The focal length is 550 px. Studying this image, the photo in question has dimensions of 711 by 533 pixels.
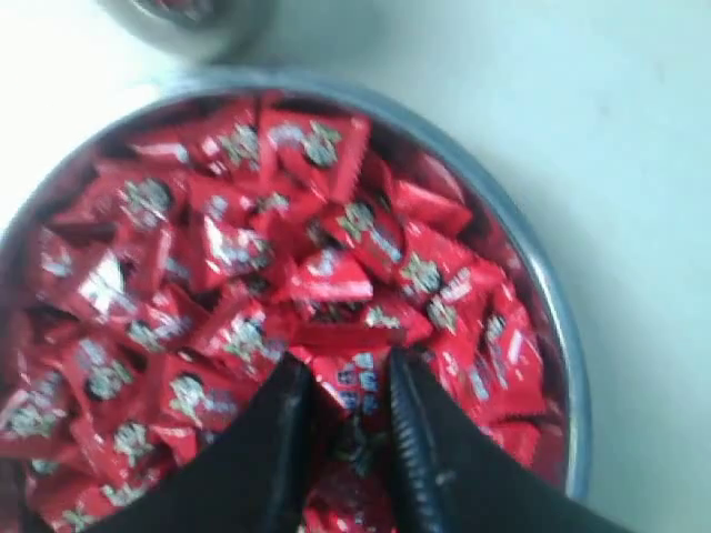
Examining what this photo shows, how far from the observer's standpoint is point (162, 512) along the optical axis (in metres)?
0.060

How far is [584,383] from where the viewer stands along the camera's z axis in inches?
7.36

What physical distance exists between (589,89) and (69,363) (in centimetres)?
23.3

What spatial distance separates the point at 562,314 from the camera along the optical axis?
188 millimetres

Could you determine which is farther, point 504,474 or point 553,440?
point 553,440

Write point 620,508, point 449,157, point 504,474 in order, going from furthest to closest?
point 620,508
point 449,157
point 504,474

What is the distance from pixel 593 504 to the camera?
219mm

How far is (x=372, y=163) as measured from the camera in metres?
0.210

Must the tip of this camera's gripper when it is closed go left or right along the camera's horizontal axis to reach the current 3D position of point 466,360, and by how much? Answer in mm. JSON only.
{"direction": "right", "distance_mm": 43}

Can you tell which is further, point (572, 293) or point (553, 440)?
point (572, 293)

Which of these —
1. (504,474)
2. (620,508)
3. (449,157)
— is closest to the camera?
(504,474)

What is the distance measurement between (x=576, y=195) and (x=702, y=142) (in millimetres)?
53

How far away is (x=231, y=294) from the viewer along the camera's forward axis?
0.661 feet

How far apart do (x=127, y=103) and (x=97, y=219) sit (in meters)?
0.047

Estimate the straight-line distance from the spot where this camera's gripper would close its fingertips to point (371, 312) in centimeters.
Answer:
9.3

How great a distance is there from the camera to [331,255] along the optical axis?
20.8cm

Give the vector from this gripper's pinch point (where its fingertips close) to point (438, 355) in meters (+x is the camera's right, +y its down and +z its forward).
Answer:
(0.034, 0.013, 0.095)

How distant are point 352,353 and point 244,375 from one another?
118 mm

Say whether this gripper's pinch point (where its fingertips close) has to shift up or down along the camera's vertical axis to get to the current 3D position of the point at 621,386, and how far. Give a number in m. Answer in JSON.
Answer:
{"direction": "down", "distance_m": 0.026}

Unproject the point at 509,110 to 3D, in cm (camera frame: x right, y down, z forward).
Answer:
(6.4, -5.5, 22.8)

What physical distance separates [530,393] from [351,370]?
11.4 centimetres

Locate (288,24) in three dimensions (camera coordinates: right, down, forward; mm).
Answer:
(-28, -93, 235)

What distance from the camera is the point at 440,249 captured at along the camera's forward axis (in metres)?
0.208

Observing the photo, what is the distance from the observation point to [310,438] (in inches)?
3.18

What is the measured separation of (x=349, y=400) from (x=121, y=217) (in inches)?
5.90

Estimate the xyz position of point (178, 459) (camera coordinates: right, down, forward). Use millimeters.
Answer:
(-69, 85, 217)

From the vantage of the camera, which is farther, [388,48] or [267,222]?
[388,48]
